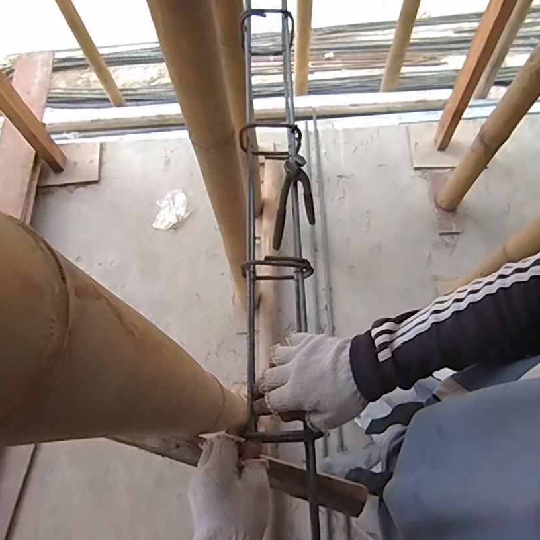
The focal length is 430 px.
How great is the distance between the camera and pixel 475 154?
56.28 inches

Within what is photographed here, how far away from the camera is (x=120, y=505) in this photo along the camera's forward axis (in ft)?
4.906

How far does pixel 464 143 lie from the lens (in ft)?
6.187

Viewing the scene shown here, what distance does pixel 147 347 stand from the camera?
9.42 inches

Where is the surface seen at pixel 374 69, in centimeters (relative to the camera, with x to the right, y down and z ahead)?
(64.8, -123.9, 259.9)

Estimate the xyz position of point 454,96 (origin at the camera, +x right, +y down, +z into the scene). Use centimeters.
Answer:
(72.3, -68.1, 164.0)

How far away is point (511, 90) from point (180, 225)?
128.7cm

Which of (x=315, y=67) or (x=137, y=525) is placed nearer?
(x=137, y=525)

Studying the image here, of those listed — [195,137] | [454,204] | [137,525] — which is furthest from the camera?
[454,204]

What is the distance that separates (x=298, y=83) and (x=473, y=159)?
3.684 ft

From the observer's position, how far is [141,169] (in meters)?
1.939

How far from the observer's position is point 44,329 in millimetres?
130

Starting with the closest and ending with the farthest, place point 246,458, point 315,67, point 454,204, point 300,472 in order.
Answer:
point 246,458, point 300,472, point 454,204, point 315,67

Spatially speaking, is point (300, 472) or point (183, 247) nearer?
point (300, 472)

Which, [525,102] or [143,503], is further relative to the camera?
[143,503]

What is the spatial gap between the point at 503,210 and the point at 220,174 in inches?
58.42

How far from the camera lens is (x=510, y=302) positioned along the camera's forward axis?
369mm

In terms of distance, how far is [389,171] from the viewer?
73.13 inches

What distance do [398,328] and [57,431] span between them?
0.354m

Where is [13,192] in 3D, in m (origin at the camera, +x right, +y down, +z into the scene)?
(-1.055, -0.318, 1.799)

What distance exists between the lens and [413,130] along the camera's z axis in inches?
75.61

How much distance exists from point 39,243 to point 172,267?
1647mm

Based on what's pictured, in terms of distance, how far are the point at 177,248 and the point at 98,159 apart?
590 mm
